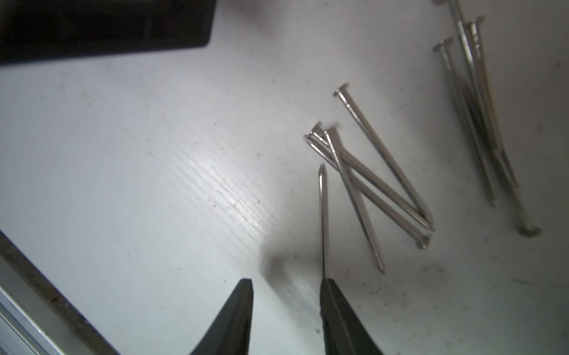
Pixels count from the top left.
* **closer one (the surface at column 243, row 69, the surface at column 117, row 288):** The surface at column 243, row 69.
* **camera range to the surface at column 501, row 233:** 9.4 centimetres.
* **camera range to the surface at column 306, row 46:** 9.0 centimetres.
